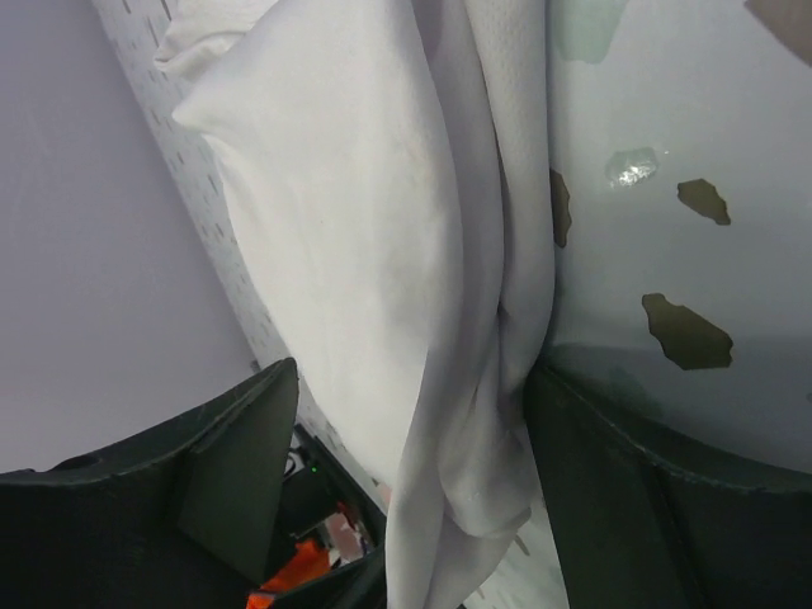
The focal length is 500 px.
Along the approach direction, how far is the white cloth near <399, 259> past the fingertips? It's 0.013 meters.
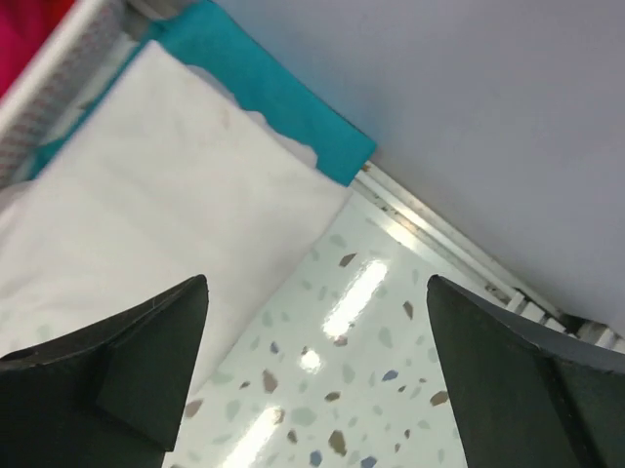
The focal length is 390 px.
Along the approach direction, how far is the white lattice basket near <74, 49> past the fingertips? It's 0.182 meters.
